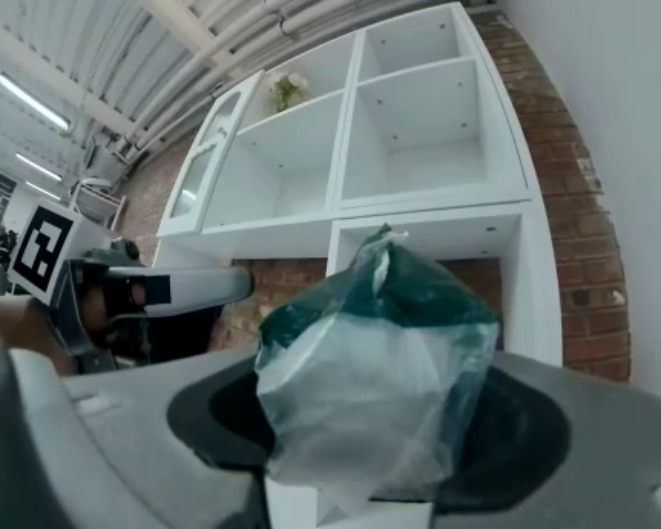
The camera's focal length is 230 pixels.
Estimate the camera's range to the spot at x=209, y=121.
32.0 inches
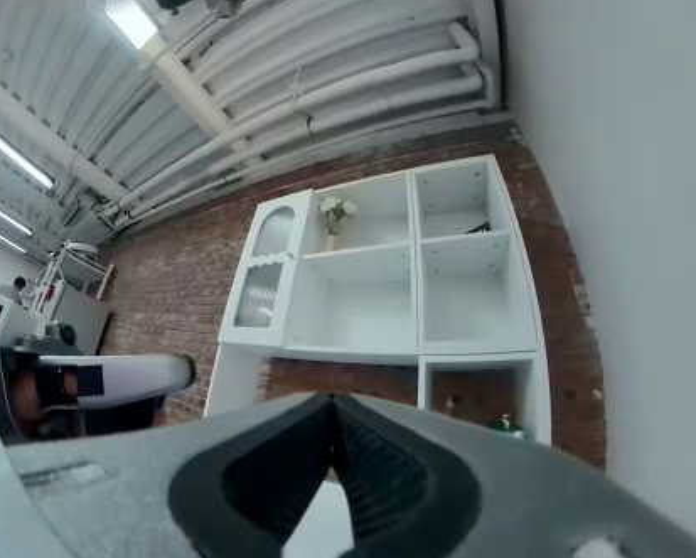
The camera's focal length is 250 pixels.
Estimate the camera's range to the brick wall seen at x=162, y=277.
75.5 inches
